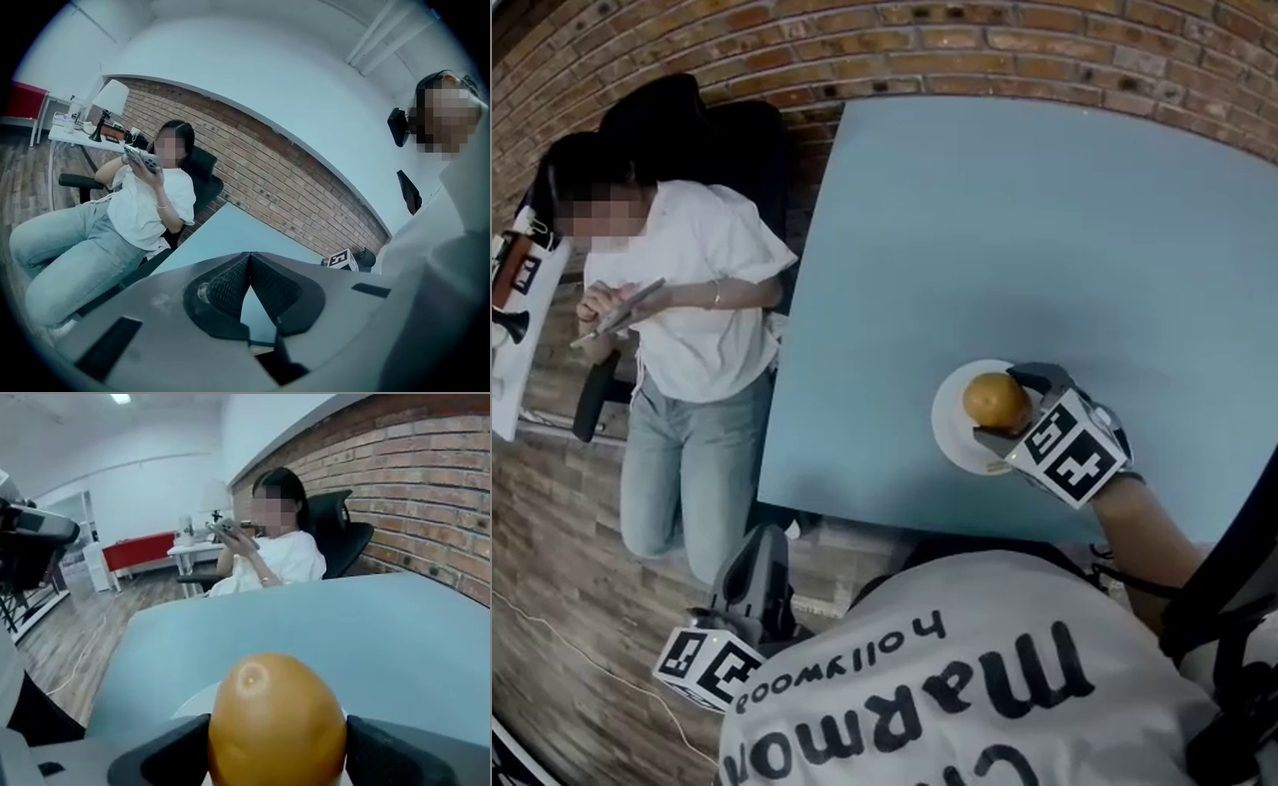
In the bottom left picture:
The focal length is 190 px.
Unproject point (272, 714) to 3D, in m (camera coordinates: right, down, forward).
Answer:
(0.010, 0.048, 0.061)

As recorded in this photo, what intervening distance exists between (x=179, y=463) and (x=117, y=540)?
1.654m

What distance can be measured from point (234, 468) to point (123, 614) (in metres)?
2.181

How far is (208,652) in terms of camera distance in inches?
9.04

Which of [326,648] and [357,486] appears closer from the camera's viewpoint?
[326,648]

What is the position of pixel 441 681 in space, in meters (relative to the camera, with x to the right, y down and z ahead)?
(0.223, 0.096, 0.124)

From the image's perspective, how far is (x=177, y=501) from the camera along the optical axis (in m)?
3.175

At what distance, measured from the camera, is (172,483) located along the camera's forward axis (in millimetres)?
3060

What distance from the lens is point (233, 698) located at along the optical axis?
0.241ft

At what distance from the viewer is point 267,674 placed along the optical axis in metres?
0.076

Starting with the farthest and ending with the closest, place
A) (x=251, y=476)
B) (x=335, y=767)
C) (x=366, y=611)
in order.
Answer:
(x=251, y=476) → (x=366, y=611) → (x=335, y=767)

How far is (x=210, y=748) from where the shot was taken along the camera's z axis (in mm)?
68

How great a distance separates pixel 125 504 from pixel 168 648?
145.73 inches

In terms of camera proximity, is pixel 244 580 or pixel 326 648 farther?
pixel 244 580

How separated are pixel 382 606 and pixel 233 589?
19.30 inches

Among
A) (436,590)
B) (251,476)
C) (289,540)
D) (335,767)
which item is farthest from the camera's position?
(251,476)

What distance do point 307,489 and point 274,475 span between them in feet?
1.883

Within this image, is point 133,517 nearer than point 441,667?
No

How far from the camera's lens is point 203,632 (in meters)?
0.273

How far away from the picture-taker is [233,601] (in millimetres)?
360

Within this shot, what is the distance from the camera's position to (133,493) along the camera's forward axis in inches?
115.91

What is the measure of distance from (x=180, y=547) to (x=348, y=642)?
1.186 m

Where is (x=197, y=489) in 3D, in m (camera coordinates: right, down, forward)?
(-0.851, -1.766, 3.193)
